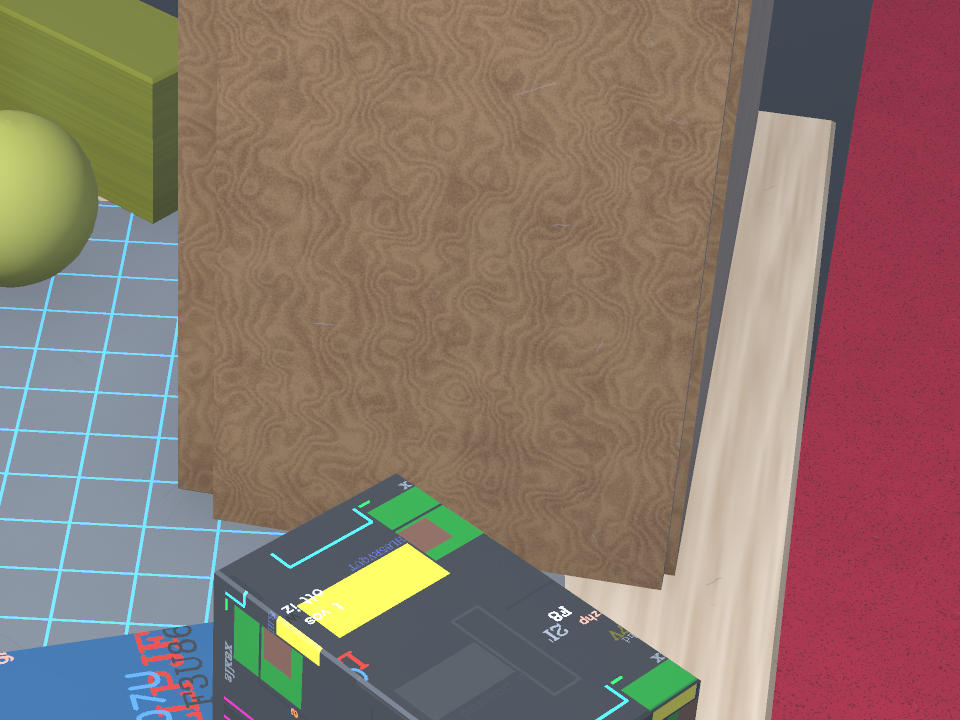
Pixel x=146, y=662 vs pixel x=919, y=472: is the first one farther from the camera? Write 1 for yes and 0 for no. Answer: 0
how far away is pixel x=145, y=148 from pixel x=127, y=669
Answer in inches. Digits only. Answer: 10.6
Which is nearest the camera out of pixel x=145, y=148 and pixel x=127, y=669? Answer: pixel x=127, y=669
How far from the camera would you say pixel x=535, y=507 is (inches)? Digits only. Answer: 35.5
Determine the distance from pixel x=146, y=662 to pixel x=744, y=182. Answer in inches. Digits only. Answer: 14.0
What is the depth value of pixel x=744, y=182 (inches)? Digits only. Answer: 43.0
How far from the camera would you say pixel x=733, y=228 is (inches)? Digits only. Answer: 40.0
